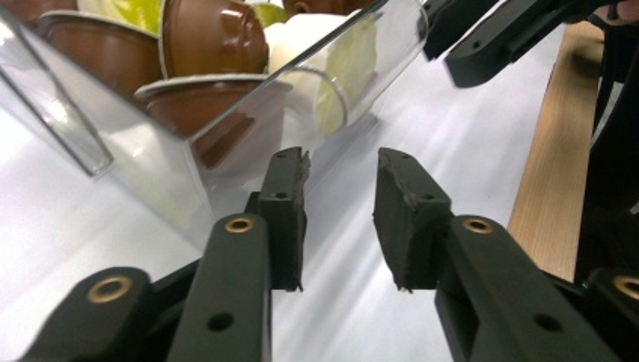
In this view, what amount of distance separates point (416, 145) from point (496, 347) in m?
0.18

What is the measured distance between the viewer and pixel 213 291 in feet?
0.16

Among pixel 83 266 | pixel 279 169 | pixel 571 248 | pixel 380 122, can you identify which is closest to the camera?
pixel 279 169

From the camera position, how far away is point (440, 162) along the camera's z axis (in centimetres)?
20.4

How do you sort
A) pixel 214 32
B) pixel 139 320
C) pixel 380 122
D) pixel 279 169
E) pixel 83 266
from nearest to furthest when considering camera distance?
pixel 139 320
pixel 279 169
pixel 214 32
pixel 83 266
pixel 380 122

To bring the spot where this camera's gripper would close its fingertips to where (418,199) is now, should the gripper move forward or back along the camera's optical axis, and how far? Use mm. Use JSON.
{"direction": "back", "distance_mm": 43}

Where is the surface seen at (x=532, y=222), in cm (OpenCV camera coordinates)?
(12.0, 2.3, 18.3)

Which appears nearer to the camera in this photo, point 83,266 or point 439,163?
point 83,266

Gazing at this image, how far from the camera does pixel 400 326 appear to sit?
0.481ft

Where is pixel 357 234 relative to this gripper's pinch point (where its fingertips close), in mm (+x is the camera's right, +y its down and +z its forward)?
(10, 26, 60)

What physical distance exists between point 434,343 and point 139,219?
0.15 m

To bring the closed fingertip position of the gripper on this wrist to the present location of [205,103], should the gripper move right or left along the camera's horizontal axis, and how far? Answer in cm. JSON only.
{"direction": "left", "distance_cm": 4.8}

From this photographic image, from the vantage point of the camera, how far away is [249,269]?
5.3 cm

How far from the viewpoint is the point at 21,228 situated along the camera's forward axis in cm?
16.2

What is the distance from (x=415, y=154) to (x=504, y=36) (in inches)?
3.65

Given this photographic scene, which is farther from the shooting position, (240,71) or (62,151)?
(62,151)

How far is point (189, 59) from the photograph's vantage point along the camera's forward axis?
125mm

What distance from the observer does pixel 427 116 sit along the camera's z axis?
0.23 metres

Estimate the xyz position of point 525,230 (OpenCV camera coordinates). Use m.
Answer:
(0.114, 0.027, 0.180)

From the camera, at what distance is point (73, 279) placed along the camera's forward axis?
0.489ft

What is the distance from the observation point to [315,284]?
15.5 cm

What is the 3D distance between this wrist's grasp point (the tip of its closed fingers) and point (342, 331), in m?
0.07

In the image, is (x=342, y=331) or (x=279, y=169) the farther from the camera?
(x=342, y=331)

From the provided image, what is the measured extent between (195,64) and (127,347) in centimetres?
10.7

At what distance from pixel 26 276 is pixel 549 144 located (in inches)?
12.06

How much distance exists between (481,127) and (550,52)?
0.443 feet

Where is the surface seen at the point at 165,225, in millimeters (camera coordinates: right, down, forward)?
(-80, 23, 168)
